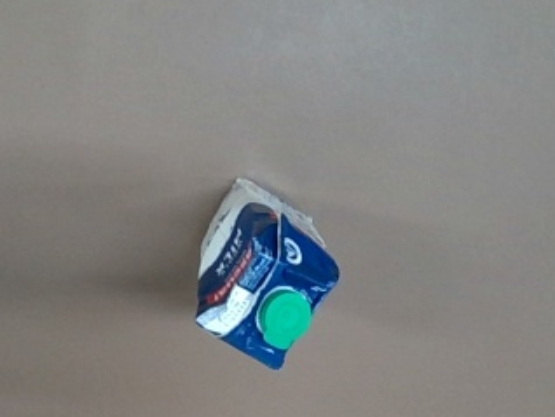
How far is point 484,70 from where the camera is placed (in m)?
0.597

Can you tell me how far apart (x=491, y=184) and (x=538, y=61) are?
0.107 metres

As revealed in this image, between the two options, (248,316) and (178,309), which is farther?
(178,309)

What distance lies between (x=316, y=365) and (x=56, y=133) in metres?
0.314

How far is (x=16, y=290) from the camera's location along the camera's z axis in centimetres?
59.0

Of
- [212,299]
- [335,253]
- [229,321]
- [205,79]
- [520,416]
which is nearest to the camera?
[229,321]

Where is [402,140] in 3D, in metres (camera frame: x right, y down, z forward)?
(0.106, -0.057, 0.601)

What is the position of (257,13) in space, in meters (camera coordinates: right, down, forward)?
(-0.018, -0.157, 0.571)

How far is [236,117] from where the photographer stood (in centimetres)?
58.4

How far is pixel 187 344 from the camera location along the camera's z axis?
615 millimetres

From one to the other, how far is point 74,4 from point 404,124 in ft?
0.953

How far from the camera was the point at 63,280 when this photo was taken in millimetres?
593

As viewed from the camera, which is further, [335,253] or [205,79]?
[335,253]

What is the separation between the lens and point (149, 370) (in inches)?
24.25

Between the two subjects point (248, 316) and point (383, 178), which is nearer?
point (248, 316)

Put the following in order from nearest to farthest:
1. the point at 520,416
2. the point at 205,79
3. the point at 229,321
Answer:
the point at 229,321 < the point at 205,79 < the point at 520,416

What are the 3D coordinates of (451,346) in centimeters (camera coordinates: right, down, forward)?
(16.3, 13.1, 64.0)

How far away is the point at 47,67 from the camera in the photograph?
561 mm

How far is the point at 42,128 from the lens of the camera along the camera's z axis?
569mm

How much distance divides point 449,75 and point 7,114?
37.2 centimetres

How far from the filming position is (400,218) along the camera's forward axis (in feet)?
2.012

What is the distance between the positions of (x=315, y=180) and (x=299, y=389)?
0.199 meters

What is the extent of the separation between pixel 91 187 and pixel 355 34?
25.6cm
